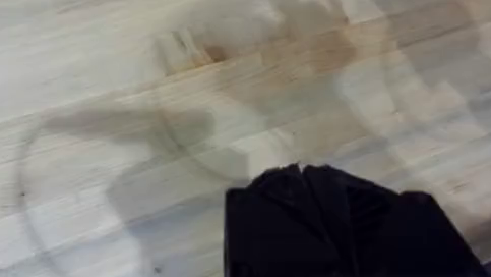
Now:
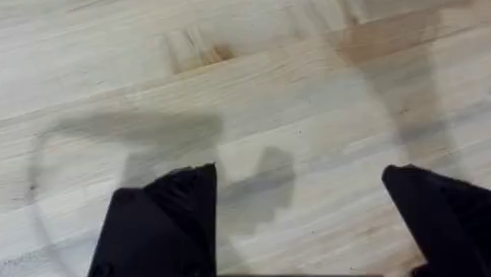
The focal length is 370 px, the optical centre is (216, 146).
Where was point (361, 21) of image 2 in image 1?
[352, 22]
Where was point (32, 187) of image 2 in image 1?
[22, 194]
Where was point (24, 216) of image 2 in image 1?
[16, 223]
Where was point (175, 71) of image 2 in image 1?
[167, 74]
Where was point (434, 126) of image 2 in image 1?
[424, 126]
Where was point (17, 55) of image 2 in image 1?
[5, 59]
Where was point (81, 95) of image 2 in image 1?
[72, 99]
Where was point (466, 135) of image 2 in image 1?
[455, 134]
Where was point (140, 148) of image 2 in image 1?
[132, 151]
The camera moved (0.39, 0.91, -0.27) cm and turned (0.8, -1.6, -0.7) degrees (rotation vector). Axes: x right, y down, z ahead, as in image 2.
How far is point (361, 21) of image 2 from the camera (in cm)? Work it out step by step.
Match in image 1: (352, 22)
Lens distortion: small
With the camera's turn undone = (352, 22) rotated by (-0.8, 1.6, 0.7) degrees = (365, 28)
Parallax in y = 28 - 21 = 7 px, too small to triangulate
Estimated depth ≈ 46.0 cm
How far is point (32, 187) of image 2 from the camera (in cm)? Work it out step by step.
Match in image 1: (22, 194)
Lens distortion: small
With the camera's turn undone = (22, 194) rotated by (-0.8, 1.6, 0.7) degrees = (34, 196)
Parallax in y = 196 - 187 = 9 px, too small to triangulate
Estimated depth ≈ 38.6 cm
